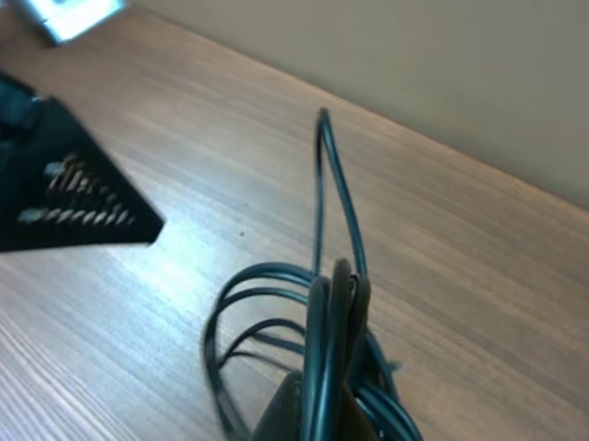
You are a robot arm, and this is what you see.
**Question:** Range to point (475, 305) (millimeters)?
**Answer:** Somewhere near 497 mm.

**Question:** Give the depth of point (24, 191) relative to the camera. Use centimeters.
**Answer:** The camera is 18.4 cm from point (24, 191).

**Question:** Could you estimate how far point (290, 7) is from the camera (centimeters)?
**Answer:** The camera is 62.1 cm from point (290, 7).

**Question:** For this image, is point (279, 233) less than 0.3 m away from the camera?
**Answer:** no

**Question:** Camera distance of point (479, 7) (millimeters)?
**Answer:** Looks like 457 mm.

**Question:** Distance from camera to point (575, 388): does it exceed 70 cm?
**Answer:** no

